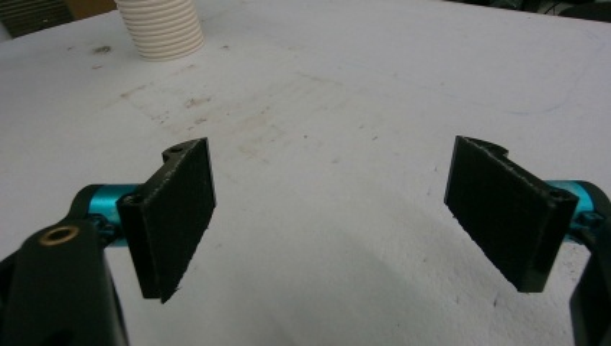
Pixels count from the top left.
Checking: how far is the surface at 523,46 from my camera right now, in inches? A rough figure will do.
Approximately 11 inches.

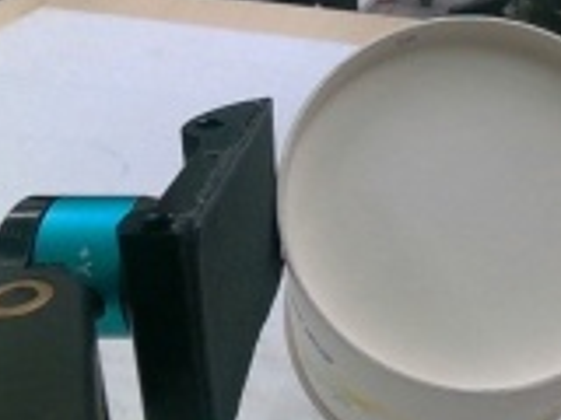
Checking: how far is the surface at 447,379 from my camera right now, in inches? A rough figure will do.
Approximately 4 inches.

